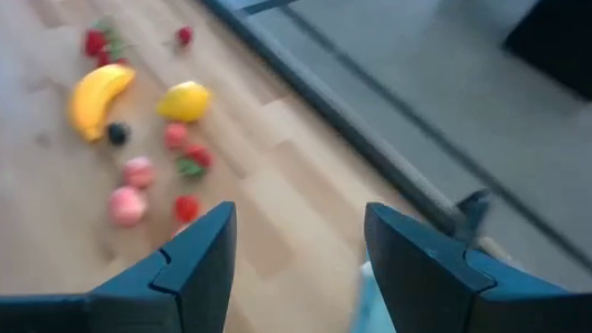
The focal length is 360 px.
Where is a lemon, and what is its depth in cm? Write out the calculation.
Pixel: (184, 100)
Endpoints: (175, 121), (195, 81)
Size in the image = √((195 - 175)² + (121 - 81)²) = 45 px
Actual size ≈ 4.9 cm
Distance from the camera = focal length · actual size / size in the image = 360 · 4.9 / 45 = 39.2 cm
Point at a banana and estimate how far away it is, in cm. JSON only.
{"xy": [99, 96], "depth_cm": 37.8}
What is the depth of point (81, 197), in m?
0.338
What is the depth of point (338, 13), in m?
2.186
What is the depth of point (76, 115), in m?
0.364
